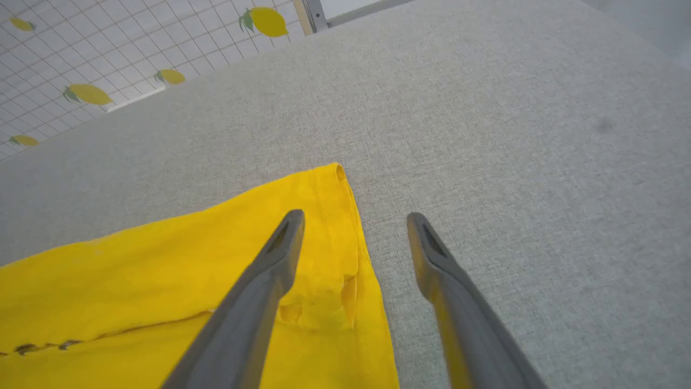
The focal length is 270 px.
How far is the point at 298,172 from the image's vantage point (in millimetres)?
182

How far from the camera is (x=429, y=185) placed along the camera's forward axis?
0.573ft

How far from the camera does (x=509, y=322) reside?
0.132 meters

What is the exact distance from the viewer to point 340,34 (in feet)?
1.006

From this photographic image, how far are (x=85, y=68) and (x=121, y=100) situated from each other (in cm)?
11.9

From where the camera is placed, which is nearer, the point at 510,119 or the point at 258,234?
the point at 258,234

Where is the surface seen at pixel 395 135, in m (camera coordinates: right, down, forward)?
(0.037, -0.044, 0.201)

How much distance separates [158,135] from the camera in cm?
27.2

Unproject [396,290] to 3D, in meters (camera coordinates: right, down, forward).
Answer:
(0.028, 0.054, 0.147)

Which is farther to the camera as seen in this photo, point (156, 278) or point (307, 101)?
point (307, 101)

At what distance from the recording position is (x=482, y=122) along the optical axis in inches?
7.60

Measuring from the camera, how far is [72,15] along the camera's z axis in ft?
2.012

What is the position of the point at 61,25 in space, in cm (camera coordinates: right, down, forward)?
(-72.1, -42.5, 62.3)

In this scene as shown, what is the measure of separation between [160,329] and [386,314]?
0.444 ft

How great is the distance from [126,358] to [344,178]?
170 millimetres

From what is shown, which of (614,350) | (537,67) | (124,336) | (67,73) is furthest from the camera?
(67,73)

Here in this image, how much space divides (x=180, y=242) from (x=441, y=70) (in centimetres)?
24.4

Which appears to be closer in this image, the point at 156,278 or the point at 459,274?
the point at 459,274

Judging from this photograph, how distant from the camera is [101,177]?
25.5cm

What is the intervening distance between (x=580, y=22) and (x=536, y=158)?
185mm

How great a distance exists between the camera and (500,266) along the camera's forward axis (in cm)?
14.5

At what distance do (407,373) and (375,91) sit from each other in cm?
20.4

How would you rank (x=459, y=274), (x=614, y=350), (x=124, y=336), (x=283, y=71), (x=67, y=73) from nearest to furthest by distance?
(x=459, y=274) → (x=614, y=350) → (x=124, y=336) → (x=283, y=71) → (x=67, y=73)
